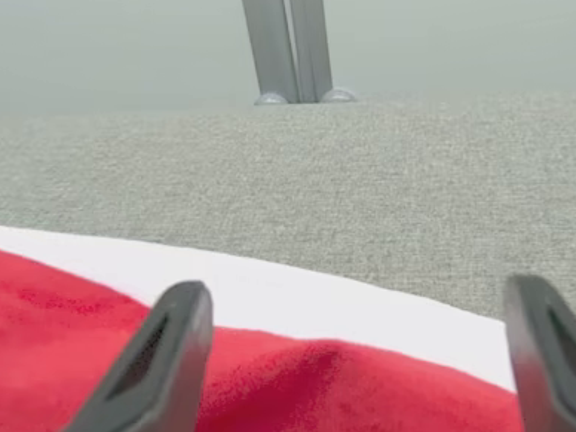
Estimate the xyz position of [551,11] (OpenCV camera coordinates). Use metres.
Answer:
(0.233, -0.181, 0.643)

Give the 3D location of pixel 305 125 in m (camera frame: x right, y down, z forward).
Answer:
(0.009, -0.048, 0.396)

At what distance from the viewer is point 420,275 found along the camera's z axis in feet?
0.87

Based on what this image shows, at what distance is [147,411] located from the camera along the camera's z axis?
8.4 cm

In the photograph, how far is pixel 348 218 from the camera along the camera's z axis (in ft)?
0.99

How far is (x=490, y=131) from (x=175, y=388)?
30.2cm

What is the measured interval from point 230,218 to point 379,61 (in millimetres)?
431

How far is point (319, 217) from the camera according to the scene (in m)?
0.30

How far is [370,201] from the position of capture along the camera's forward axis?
310 mm

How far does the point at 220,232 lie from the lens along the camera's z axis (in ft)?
0.99

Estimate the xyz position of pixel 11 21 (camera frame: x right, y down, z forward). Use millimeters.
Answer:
(-273, -192, 746)

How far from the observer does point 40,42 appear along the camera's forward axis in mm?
754

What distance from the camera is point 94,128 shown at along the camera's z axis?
432mm

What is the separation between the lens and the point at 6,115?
2.655 feet
